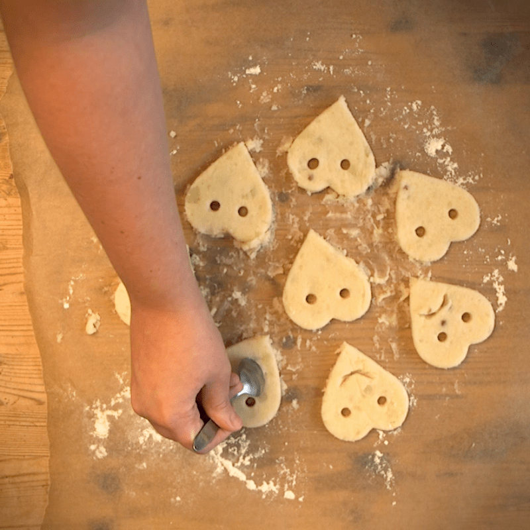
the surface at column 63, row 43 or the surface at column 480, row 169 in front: the surface at column 63, row 43
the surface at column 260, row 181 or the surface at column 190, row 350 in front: the surface at column 190, row 350
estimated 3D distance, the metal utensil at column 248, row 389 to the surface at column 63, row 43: 32.0 centimetres
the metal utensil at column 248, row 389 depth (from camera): 64.2 centimetres
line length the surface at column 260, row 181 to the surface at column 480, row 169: 19.0 centimetres
